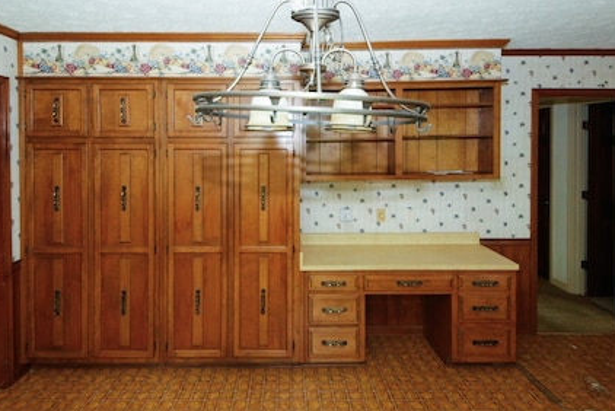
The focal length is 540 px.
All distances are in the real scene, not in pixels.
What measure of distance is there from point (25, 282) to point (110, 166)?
102 centimetres

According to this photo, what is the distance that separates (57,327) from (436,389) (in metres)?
2.67

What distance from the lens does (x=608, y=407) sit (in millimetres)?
3182

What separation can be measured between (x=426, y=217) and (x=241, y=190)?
161cm

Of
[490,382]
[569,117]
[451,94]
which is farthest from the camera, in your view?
[569,117]

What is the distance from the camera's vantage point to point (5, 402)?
3.28 m

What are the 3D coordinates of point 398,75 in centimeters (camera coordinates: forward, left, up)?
(409, -67, 96)

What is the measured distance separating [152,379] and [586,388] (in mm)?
2865

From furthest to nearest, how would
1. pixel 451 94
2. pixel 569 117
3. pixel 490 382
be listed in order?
pixel 569 117
pixel 451 94
pixel 490 382

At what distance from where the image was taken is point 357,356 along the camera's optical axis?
12.7ft

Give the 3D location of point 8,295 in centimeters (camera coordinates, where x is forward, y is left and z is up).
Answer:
(367, 204, -61)

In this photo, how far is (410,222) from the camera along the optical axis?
4.51 metres

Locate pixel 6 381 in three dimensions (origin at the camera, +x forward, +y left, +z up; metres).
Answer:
(3.54, 1.99, -1.16)

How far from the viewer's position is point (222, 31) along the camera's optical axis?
3771 millimetres

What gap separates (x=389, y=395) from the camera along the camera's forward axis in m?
3.37

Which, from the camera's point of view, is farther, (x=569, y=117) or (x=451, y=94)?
(x=569, y=117)

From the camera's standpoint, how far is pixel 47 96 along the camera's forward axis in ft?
12.6

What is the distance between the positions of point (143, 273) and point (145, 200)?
0.52 meters

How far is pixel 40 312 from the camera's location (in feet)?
12.6

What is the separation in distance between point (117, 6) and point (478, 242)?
318 centimetres

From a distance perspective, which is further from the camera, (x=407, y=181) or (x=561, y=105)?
(x=561, y=105)

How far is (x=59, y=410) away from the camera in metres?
3.18

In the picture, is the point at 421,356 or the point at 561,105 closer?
the point at 421,356
